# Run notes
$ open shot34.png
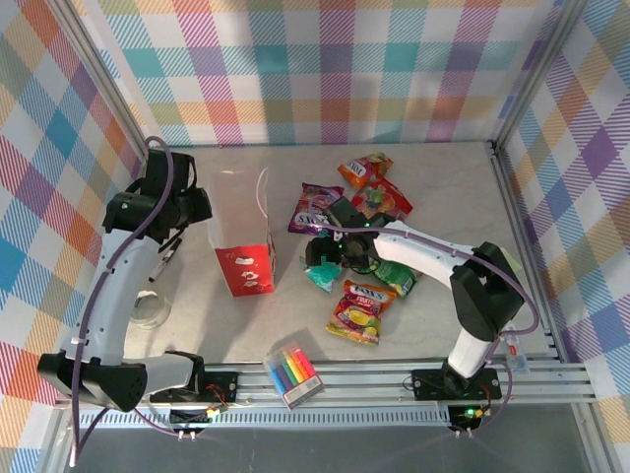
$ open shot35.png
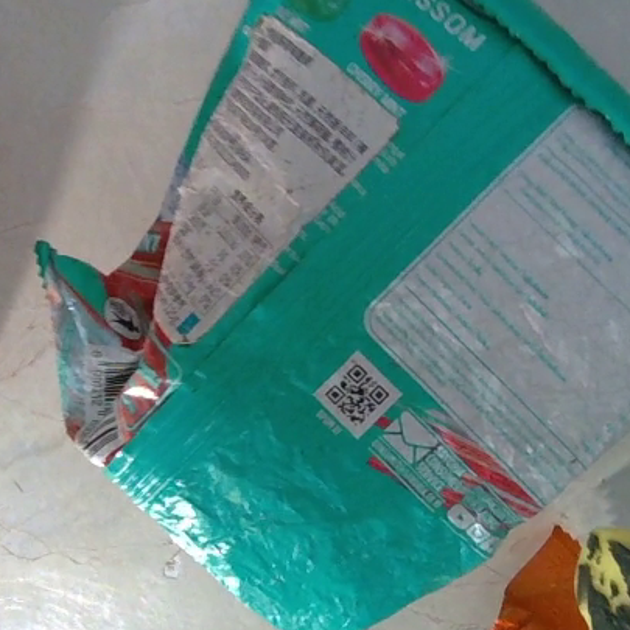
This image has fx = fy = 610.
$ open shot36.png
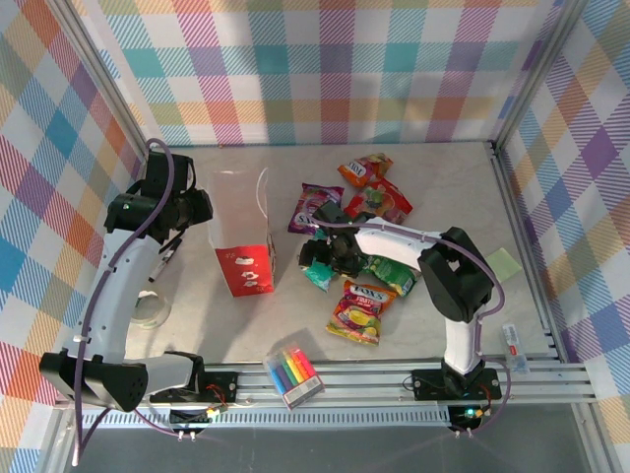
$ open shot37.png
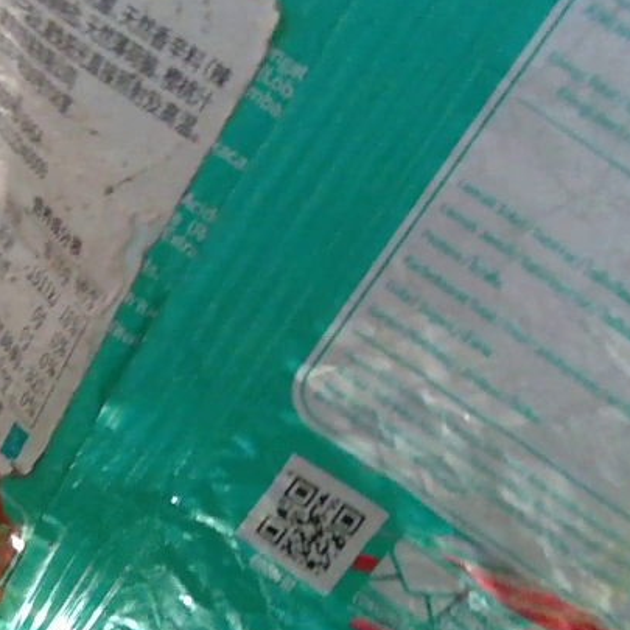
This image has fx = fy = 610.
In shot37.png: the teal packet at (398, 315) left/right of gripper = right
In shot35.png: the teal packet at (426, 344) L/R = right
